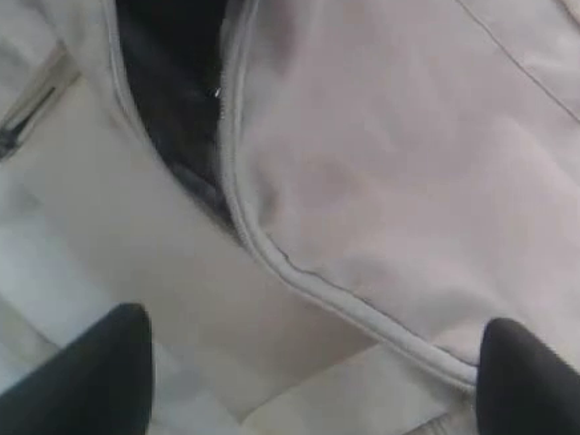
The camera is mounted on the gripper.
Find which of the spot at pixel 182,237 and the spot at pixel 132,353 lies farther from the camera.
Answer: the spot at pixel 182,237
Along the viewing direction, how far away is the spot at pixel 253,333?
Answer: approx. 12.9 in
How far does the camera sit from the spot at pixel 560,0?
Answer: approx. 16.3 in
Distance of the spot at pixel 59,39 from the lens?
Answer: approx. 9.5 in
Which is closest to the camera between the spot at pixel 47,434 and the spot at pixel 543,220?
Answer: the spot at pixel 47,434
